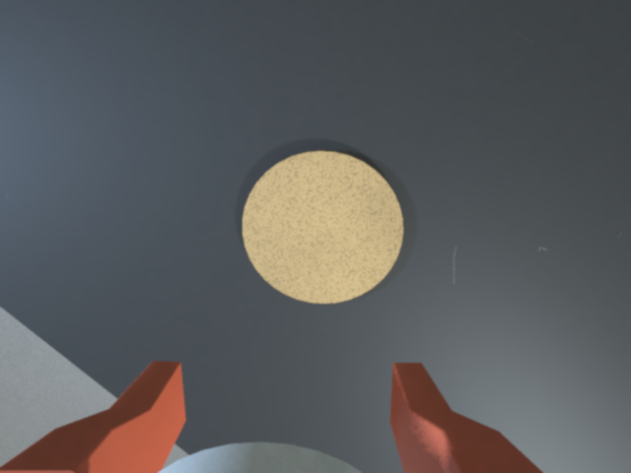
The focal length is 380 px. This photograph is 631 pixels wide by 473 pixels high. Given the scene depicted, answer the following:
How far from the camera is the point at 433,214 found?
23.0cm

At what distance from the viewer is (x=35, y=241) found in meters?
0.252

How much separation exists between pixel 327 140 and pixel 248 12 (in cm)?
7.7

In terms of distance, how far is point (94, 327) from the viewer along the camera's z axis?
0.897 ft

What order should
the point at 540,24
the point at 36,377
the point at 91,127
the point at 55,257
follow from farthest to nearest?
the point at 36,377 → the point at 55,257 → the point at 91,127 → the point at 540,24

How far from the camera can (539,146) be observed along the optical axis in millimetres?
213

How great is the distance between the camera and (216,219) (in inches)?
9.42

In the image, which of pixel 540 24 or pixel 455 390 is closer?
pixel 540 24

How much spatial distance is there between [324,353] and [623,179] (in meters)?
0.211

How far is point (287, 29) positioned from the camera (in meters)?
0.200

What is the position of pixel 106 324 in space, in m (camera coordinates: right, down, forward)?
(-0.149, 0.063, 0.272)

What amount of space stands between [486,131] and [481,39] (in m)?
0.047

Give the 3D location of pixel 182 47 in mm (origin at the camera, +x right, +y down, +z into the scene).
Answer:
(-72, -103, 206)

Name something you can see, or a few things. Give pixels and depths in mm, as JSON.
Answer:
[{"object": "coaster", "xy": [322, 227], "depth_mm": 233}]

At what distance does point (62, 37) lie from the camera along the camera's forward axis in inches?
8.20

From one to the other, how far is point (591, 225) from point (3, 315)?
1.495 metres

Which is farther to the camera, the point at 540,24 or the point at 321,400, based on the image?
the point at 321,400

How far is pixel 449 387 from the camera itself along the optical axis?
0.273 metres
